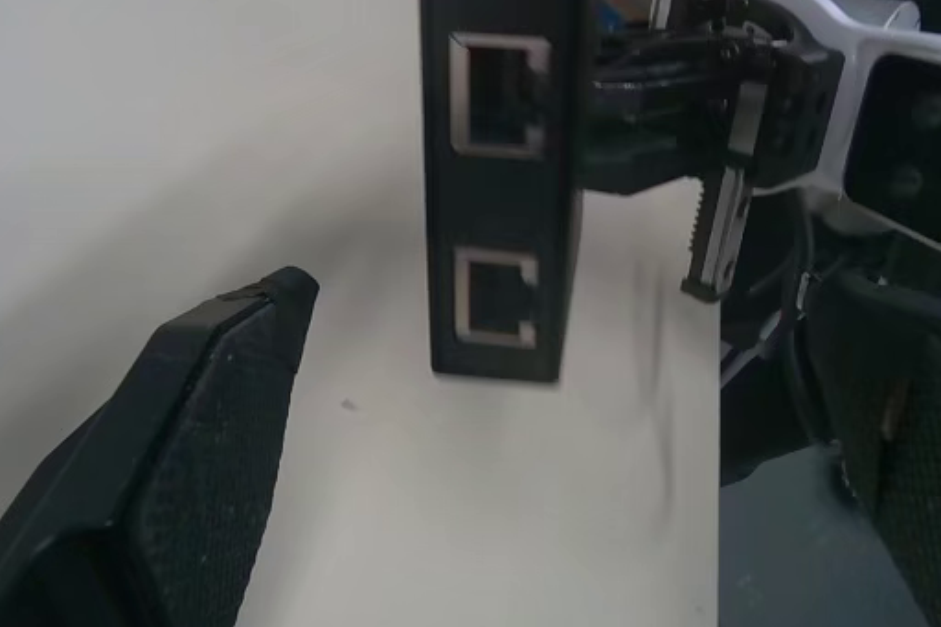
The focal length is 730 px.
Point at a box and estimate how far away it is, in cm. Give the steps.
Position in the image: (502, 160)
Endpoints: (422, 155), (575, 159)
Apparent size = √((575 - 422)² + (159 - 155)²) = 153 px
Physical size ≈ 2.0 cm
Depth = focal length × physical size / apparent size = 730 × 2.0 / 153 = 9.5 cm
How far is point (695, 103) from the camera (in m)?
0.176
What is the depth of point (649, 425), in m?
0.330
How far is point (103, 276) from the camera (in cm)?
19.7
